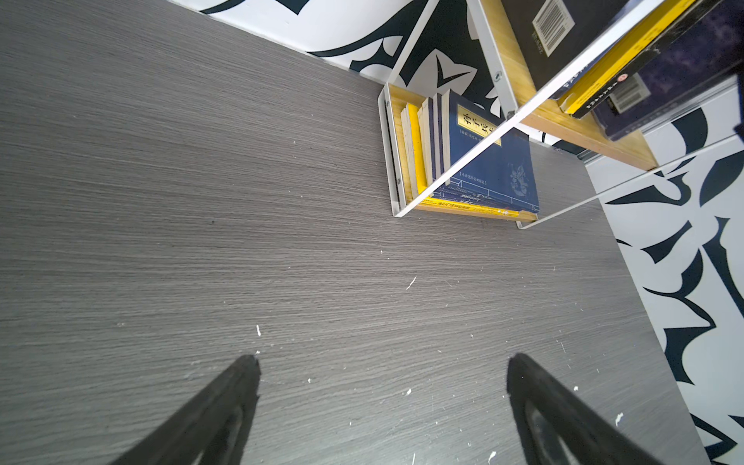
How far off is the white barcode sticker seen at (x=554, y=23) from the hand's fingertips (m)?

The gap is 0.274 m.

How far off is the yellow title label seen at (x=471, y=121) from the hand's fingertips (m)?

The gap is 0.358 m.

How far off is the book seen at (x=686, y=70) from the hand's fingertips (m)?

The gap is 0.348 m.

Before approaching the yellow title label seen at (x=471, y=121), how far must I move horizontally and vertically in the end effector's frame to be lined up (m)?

To line the gripper up with the yellow title label seen at (x=471, y=121) in its own frame, it should move 0.133 m to the right and 0.041 m up.

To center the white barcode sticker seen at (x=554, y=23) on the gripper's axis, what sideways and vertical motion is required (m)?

Move the gripper 0.144 m to the right and 0.128 m up.

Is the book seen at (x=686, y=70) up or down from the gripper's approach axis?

In the gripper frame, the vertical direction toward the book seen at (x=686, y=70) is up.

